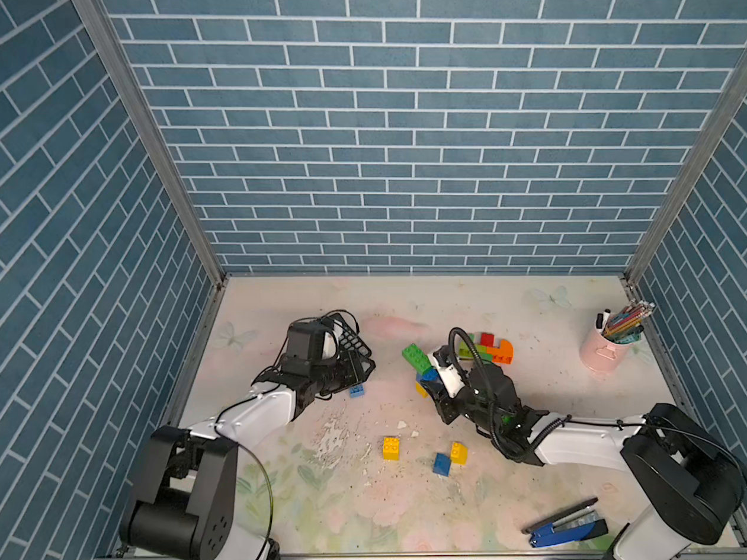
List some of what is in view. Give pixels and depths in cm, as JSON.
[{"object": "blue lego brick", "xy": [442, 464], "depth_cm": 87.3}, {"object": "yellow lego brick", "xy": [459, 455], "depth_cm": 89.1}, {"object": "blue black stapler", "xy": [566, 527], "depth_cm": 79.6}, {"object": "yellow lego brick", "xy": [390, 450], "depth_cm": 87.6}, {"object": "coloured pencils bundle", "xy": [624, 327], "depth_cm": 96.8}]
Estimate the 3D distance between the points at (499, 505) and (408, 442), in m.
0.217
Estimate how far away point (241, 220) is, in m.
1.122
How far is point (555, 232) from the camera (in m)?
1.162
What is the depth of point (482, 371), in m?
0.716
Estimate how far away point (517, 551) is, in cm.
80.1
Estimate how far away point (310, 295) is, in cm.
120.0
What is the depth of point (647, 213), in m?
1.117
